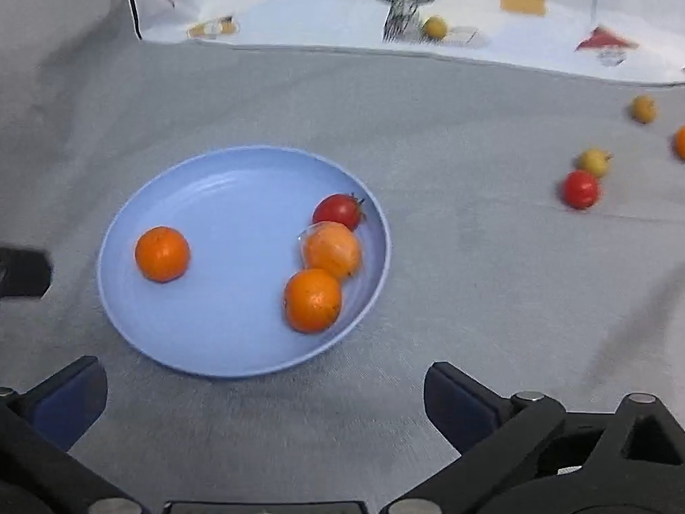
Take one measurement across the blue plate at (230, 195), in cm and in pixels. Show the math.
Physical size ≈ 19.4 cm
Opposite edges: (99, 295), (388, 228)
Size in the image = sqrt((388 - 99)^2 + (295 - 228)^2) = 297 px
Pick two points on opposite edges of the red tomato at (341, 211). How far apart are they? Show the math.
Physical size ≈ 3.2 cm
Opposite edges: (316, 207), (362, 215)
Size in the image = sqrt((362 - 316)^2 + (215 - 207)^2) = 47 px
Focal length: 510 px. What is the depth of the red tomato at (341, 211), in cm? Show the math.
Depth = focal length * physical size / size in the image = 510 * 3.2 / 47 = 34.7 cm
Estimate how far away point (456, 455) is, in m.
0.24
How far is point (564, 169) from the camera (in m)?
0.37
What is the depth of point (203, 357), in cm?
30.1
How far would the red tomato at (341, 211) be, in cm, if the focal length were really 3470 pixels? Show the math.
Depth = focal length * physical size / size in the image = 3470 * 3.2 / 47 = 236.3 cm
